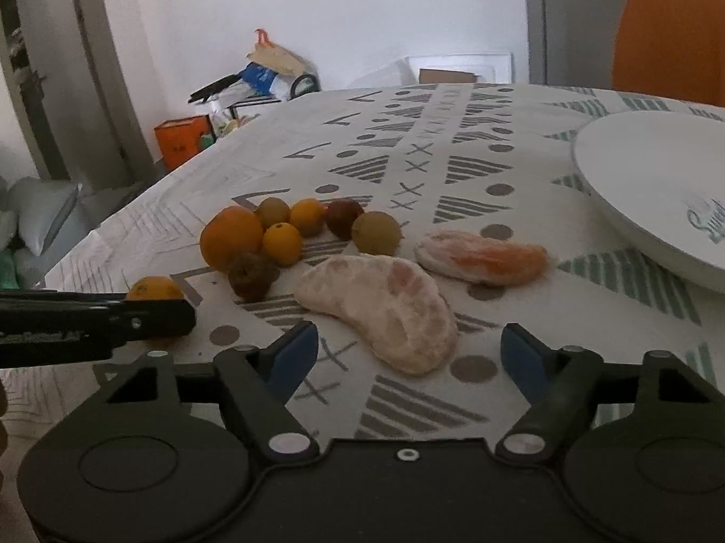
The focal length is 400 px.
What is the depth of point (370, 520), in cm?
4.1
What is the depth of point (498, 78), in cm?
156.7
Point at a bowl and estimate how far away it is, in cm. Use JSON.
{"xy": [702, 221], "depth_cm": 20.3}
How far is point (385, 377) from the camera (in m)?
0.159
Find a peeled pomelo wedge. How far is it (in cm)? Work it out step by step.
Location: (383, 307)
Edges: (360, 336), (412, 262)
Size in pixels = √((412 - 360)² + (336 - 262)²) = 90 px
Physical size ≈ 4.1 cm
Distance = focal length · physical size / size in pixels = 400 · 4.1 / 90 = 18.2 cm
